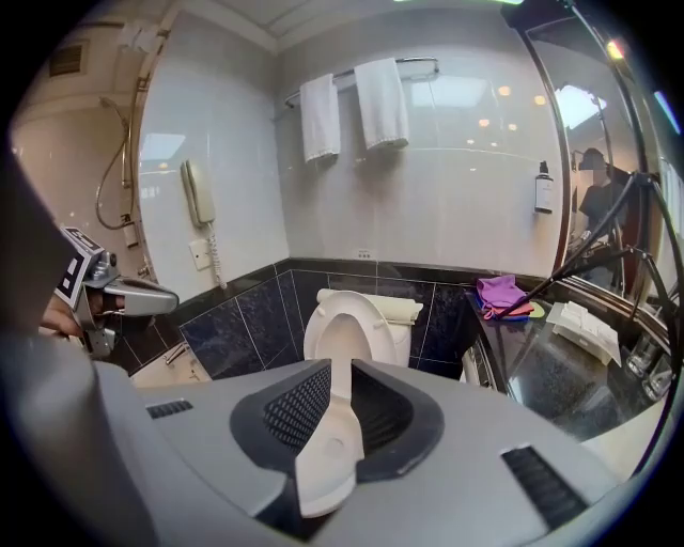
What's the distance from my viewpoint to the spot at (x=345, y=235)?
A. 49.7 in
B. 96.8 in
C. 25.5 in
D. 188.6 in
C
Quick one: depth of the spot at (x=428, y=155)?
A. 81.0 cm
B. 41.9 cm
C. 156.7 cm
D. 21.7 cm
B
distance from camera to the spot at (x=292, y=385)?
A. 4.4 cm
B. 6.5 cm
B
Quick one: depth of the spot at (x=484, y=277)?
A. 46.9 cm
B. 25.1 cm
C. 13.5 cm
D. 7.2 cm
A
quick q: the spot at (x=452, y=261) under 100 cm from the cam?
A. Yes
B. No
A
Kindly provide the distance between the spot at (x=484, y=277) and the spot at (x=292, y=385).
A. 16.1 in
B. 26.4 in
B
